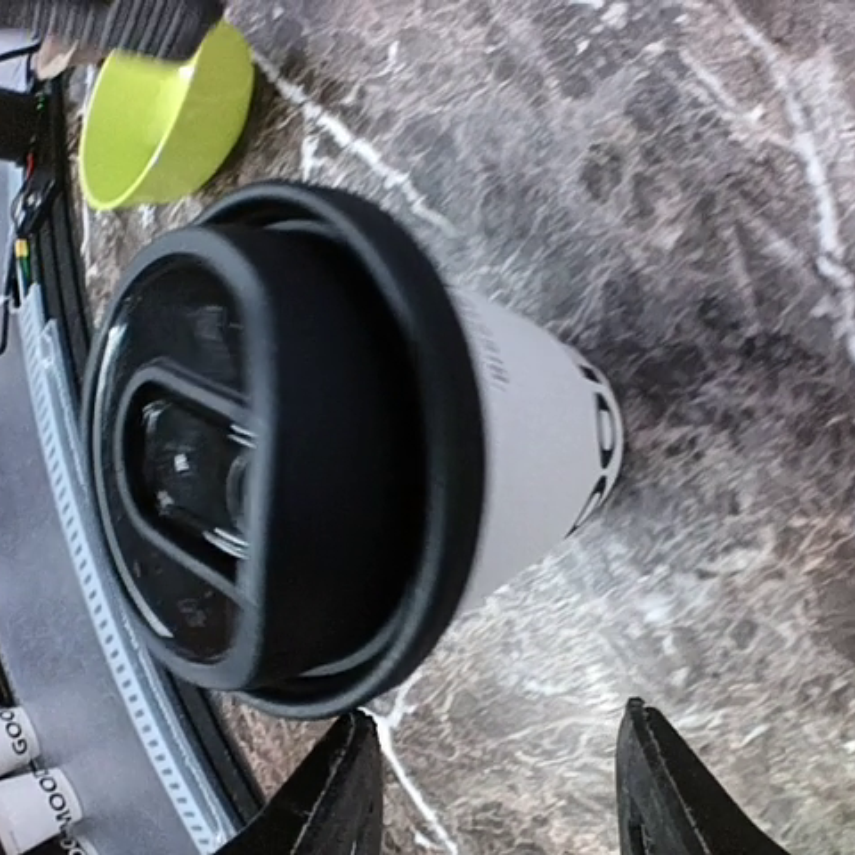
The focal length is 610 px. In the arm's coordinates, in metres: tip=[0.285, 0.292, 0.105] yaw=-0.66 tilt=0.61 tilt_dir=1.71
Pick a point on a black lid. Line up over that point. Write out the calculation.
Black lid: pixel (287, 330)
Going straight down, the gripper lands at: (640, 591)
Offset right in the picture ≈ -0.012 m
Offset up in the picture ≈ 0.064 m
Picture right, in the arm's axes = (cos(yaw), sin(yaw)) = (cos(-0.66), sin(-0.66)) = (0.790, -0.613)
Picture up, in the arm's axes = (-sin(yaw), cos(yaw)) = (0.613, 0.790)
Move = offset right · picture right + offset up · picture up = -0.012 · (0.790, -0.613) + 0.064 · (0.613, 0.790) = (0.030, 0.058) m
Goal = tip + move = (0.285, 0.292) + (0.030, 0.058) = (0.315, 0.350) m
Distance to move = √(0.030² + 0.058²) = 0.065 m
Already lined up (within 0.02 m)? 0.065 ≥ 0.02, so no
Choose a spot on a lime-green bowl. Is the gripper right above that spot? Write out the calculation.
Lime-green bowl: pixel (200, 105)
Going straight down, the gripper lands at: (640, 591)
Offset right in the picture ≈ -0.160 m
Offset up in the picture ≈ 0.181 m
Picture right, in the arm's axes = (cos(yaw), sin(yaw)) = (cos(-0.66), sin(-0.66)) = (0.790, -0.613)
Picture up, in the arm's axes = (-sin(yaw), cos(yaw)) = (0.613, 0.790)
Move = offset right · picture right + offset up · picture up = -0.160 · (0.790, -0.613) + 0.181 · (0.613, 0.790) = (-0.015, 0.241) m
Goal = tip + move = (0.285, 0.292) + (-0.015, 0.241) = (0.270, 0.533) m
Distance to move = √((-0.015)² + 0.241²) = 0.241 m
Lined up (within 0.02 m)? 0.241 ≥ 0.02, so no
